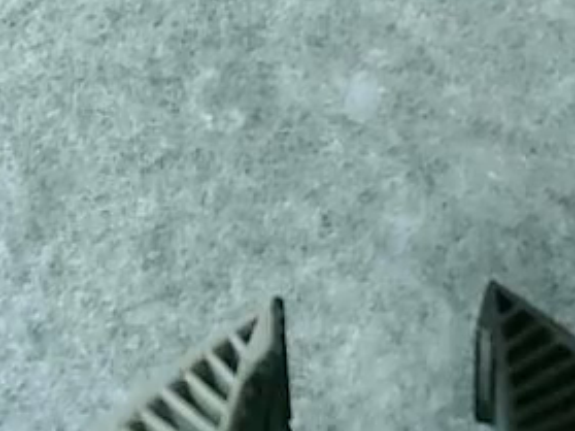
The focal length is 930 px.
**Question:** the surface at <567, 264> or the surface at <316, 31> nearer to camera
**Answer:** The surface at <567, 264>

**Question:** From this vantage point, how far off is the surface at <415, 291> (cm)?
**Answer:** ~16.6cm

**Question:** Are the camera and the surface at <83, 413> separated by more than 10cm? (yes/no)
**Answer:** Yes

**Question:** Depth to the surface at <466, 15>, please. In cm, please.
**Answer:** ~17.5cm

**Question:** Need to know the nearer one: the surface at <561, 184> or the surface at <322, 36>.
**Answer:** The surface at <561, 184>

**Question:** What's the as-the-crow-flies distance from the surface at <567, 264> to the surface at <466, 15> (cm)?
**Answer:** ~5.2cm

